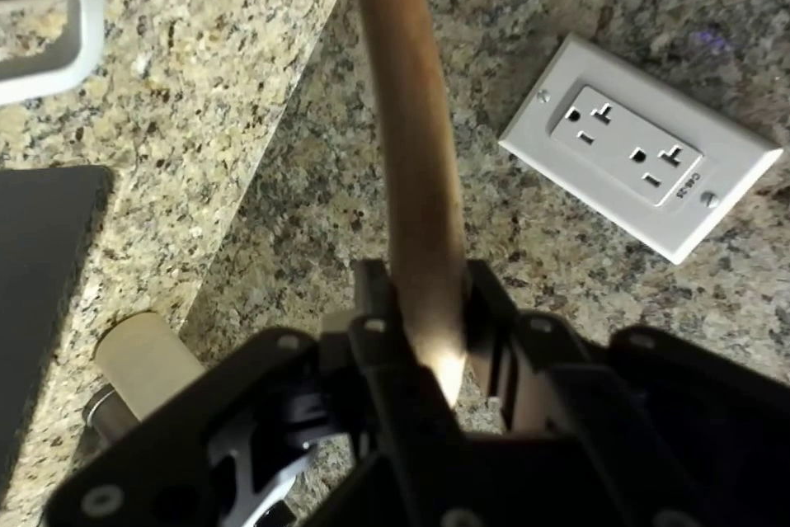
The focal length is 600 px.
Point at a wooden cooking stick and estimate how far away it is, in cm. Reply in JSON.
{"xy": [425, 221], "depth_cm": 15.1}
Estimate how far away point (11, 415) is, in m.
0.502
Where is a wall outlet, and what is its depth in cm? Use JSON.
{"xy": [653, 159], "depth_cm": 30.1}
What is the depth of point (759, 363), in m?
0.295
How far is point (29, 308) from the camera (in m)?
0.458
